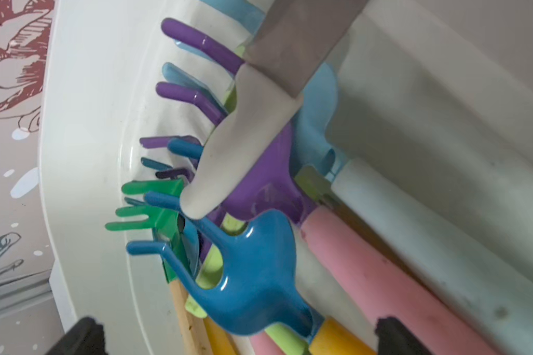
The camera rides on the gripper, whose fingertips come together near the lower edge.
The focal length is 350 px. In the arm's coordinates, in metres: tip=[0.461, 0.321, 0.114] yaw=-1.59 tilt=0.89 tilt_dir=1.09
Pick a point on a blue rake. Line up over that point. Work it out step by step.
Blue rake: pixel (253, 274)
Spot straight below the gripper: (353, 264)
Gap right in the image ≈ -0.043 m
Gap up in the image ≈ -0.017 m
Image right, in the arm's axes = (cos(yaw), sin(yaw)) = (cos(-1.59), sin(-1.59)) = (-0.019, -1.000)
Image up, in the arm's axes = (-sin(yaw), cos(yaw)) = (1.000, -0.019)
Move = gap right * image right + gap up * image up = -0.043 * (-0.019, -1.000) + (-0.017) * (1.000, -0.019) = (-0.016, 0.043) m
Target = tip + move = (0.461, 0.321) + (-0.016, 0.043) = (0.445, 0.364) m
Distance to move = sqrt((-0.016)^2 + 0.043^2) = 0.046 m
Lined up already (within 0.02 m)? 0.046 >= 0.02, so no
